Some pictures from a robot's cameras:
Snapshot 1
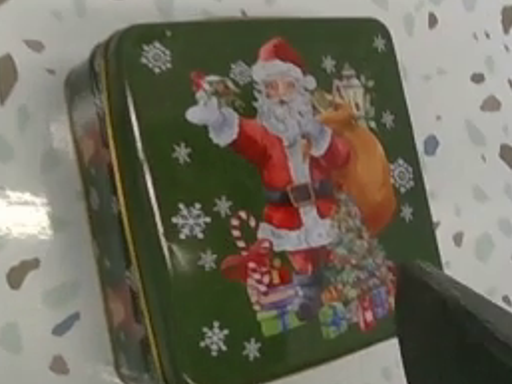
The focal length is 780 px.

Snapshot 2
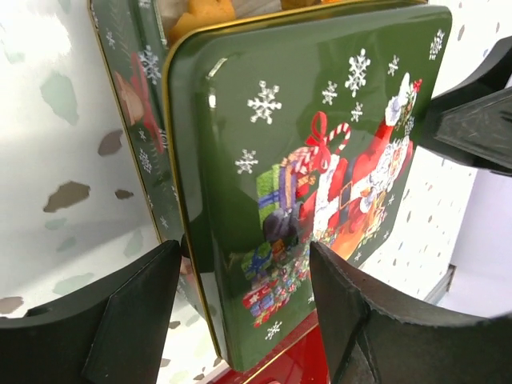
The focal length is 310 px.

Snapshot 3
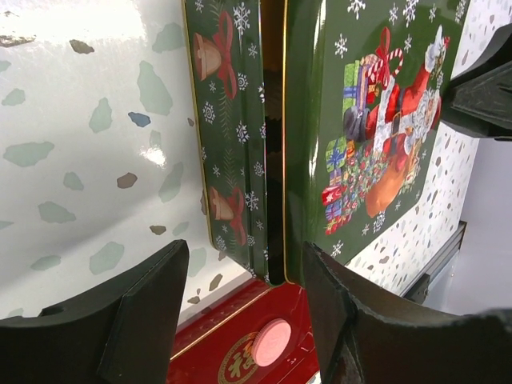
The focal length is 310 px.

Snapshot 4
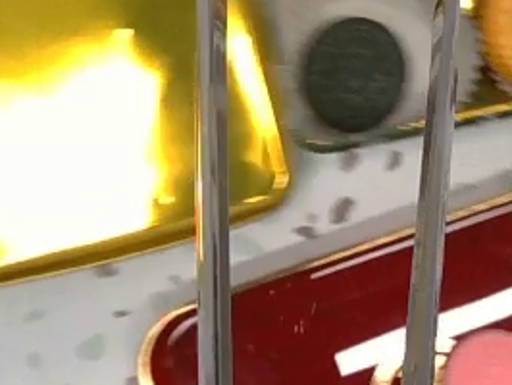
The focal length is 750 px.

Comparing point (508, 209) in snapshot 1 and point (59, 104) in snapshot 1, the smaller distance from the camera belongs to point (59, 104) in snapshot 1.
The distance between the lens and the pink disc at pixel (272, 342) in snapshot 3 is 28.0cm.
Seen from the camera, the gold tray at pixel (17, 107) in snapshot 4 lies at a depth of 34.7cm.
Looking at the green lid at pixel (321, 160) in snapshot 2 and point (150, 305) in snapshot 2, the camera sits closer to point (150, 305) in snapshot 2.
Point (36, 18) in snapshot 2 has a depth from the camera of 10.9cm.
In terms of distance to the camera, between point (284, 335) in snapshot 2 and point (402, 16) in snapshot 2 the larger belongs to point (284, 335) in snapshot 2.
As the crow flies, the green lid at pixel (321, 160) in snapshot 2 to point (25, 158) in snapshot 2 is 11.7cm.
